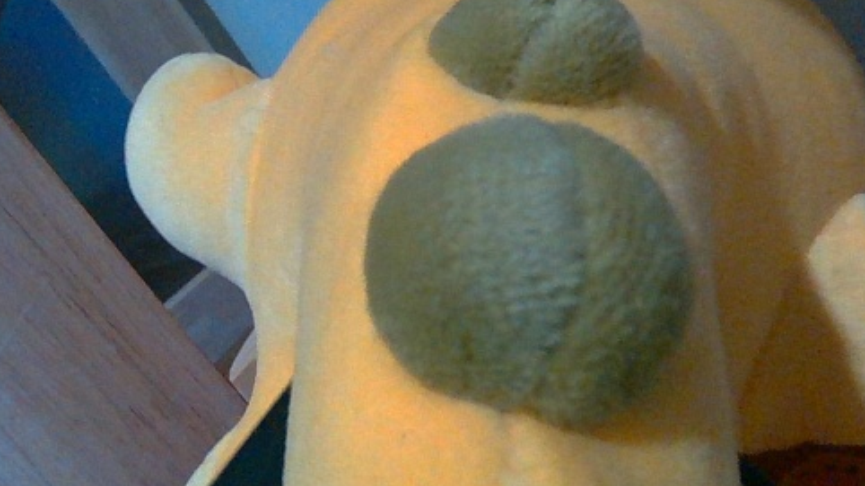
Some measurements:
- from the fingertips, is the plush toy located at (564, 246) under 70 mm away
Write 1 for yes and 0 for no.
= 1
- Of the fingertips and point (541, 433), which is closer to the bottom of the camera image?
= point (541, 433)
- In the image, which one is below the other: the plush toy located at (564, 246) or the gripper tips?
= the gripper tips
